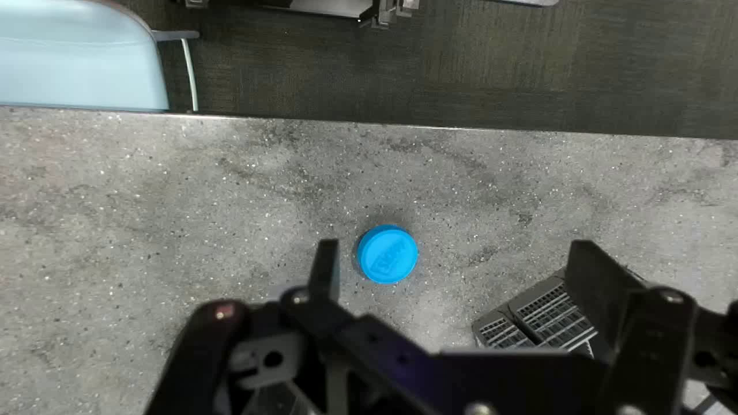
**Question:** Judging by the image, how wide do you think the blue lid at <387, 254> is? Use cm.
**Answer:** Something like 7.4 cm.

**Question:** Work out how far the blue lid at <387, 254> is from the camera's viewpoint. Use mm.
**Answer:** The depth is 518 mm.

